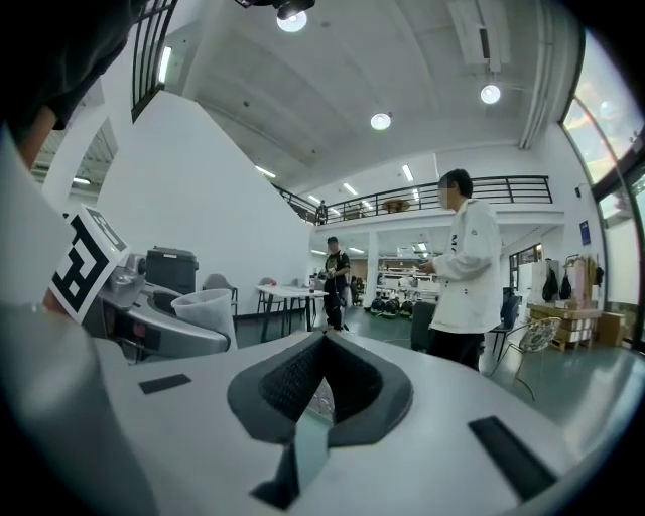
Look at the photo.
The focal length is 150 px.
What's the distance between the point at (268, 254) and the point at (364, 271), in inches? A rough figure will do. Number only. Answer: 243
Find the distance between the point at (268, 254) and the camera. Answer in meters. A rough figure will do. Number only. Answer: 2.77
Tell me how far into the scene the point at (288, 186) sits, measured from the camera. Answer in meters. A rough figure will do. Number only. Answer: 7.04
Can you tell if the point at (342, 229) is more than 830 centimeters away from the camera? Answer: No
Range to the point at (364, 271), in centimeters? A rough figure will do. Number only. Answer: 799
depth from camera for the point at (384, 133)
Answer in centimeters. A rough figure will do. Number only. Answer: 404
